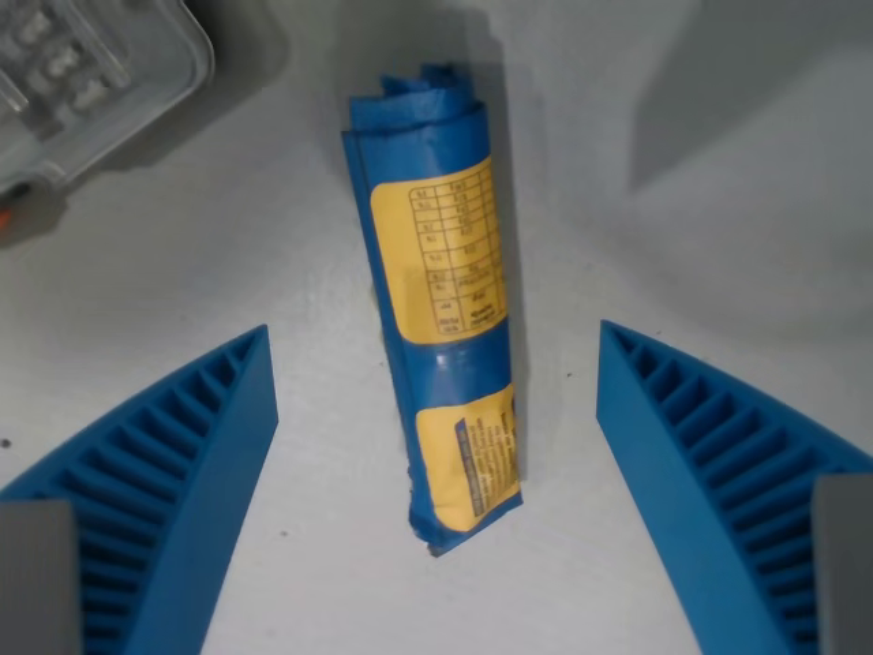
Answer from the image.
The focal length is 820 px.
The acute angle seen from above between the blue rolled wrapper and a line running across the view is 82°.
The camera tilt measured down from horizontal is 65°.
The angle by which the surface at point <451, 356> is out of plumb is 87°.
